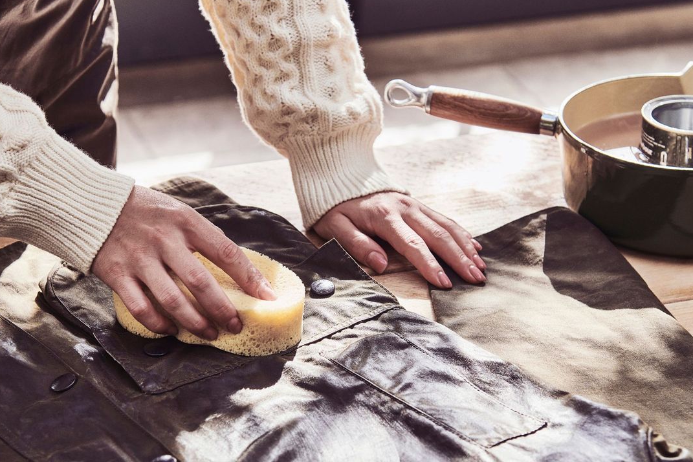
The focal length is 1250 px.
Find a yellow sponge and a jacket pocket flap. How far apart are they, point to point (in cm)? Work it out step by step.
Yellow sponge: pixel (251, 310), depth ≈ 88.9 cm
Jacket pocket flap: pixel (433, 389), depth ≈ 84.1 cm
Gap across the image ≈ 13.5 cm
Depth gap = 88.9 - 84.1 = 4.8 cm
Distance = sqrt(gap across the image^2 + depth gap^2) = sqrt(13.5^2 + 4.8^2) = 14.3 cm
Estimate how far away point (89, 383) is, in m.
0.850
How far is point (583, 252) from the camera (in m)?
1.010
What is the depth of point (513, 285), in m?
0.989
